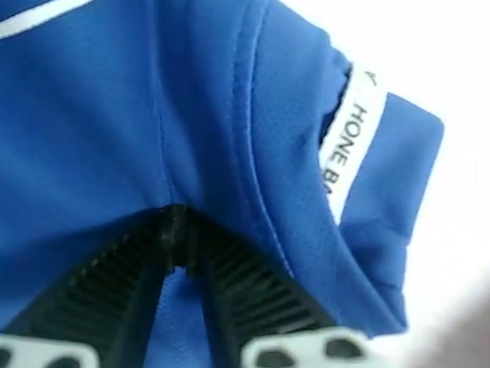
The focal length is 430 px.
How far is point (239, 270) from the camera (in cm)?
10.0
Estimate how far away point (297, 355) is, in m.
0.07
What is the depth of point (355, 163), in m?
0.12
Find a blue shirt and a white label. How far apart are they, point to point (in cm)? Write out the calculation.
Blue shirt: pixel (41, 102), depth ≈ 11.5 cm
White label: pixel (351, 140), depth ≈ 11.4 cm
Offset in the image plane ≈ 8.3 cm
Depth offset = 11.5 − 11.4 = 0.1 cm
Total distance = √(offset in the image plane² + depth offset²) = √(8.3² + 0.1²) = 8.3 cm
